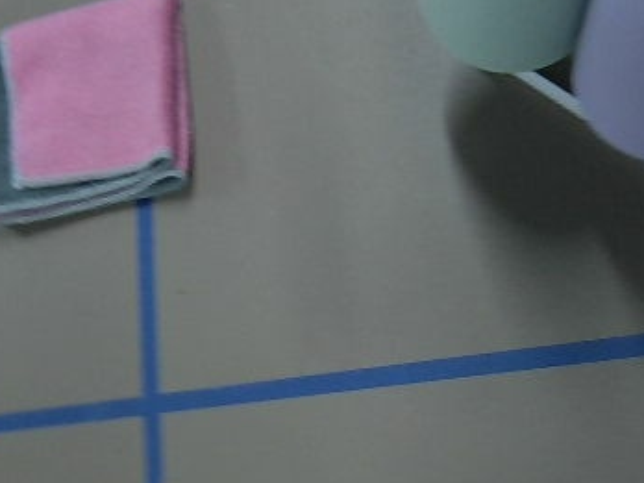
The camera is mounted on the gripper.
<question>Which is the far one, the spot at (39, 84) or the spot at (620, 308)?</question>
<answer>The spot at (39, 84), it's more distant.</answer>
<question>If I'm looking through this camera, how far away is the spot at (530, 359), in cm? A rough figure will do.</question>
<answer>It's about 39 cm away.</answer>
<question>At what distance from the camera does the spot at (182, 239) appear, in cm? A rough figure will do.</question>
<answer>Roughly 46 cm from the viewpoint.</answer>
